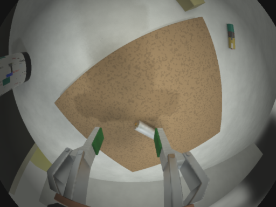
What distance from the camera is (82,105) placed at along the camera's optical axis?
0.391 feet

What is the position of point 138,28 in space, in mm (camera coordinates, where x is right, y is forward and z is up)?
(0, 100, 97)

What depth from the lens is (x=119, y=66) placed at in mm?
101

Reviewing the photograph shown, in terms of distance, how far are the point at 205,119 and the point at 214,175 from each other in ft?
1.624

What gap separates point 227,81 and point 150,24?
7.28 inches

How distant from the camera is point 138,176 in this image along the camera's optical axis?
284 millimetres

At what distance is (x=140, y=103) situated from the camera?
0.406ft

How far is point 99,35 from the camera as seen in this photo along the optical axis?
0.101 metres

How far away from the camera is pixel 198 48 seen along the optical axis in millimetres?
94

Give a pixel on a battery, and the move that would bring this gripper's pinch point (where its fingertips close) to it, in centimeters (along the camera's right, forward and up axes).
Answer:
[144, 129], offset (2.0, 1.6, 0.2)

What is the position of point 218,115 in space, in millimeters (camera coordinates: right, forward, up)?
(159, 147, -24)

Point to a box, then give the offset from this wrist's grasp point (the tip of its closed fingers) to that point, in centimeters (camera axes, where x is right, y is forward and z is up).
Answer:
(150, 93), offset (2.7, 0.8, 4.8)

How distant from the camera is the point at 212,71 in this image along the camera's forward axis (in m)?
0.108

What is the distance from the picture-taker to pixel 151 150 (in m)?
0.171

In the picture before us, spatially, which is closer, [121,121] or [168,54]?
[168,54]

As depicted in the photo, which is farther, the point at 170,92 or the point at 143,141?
the point at 143,141

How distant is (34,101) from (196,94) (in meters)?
0.314

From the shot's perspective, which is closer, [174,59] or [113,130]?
[174,59]

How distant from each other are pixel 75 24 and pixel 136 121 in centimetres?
16.8
